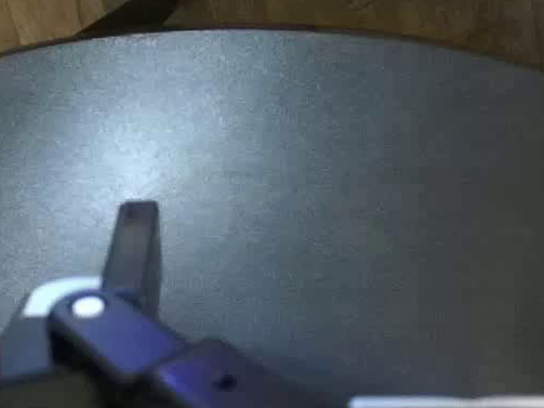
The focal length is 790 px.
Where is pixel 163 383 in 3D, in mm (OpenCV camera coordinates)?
(-12, 20, 91)

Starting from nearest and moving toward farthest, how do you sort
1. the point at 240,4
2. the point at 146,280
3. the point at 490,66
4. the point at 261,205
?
the point at 146,280 < the point at 490,66 < the point at 261,205 < the point at 240,4

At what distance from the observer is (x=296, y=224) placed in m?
0.460

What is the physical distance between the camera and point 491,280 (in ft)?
1.515

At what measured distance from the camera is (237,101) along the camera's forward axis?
17.14 inches

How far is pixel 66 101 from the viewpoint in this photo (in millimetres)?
445

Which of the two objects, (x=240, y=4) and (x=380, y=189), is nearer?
(x=380, y=189)

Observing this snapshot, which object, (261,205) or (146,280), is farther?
(261,205)

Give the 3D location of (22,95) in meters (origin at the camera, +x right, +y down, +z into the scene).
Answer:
(-0.144, -0.062, 0.447)

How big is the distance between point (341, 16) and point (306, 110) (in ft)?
2.378

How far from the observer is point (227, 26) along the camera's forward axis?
16.80 inches

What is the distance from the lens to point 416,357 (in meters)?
0.486

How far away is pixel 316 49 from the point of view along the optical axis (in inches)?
16.55

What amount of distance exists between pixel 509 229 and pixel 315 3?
0.735 meters

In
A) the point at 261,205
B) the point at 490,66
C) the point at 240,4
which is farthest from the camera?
the point at 240,4

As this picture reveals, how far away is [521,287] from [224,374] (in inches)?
15.63

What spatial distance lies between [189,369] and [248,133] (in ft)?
1.158

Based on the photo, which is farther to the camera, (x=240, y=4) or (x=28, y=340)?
(x=240, y=4)

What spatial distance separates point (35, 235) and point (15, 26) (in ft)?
2.674

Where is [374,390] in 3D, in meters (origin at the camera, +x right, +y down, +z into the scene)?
(0.062, 0.114, 0.499)

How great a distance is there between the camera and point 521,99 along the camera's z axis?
0.421m

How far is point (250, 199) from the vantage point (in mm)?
457
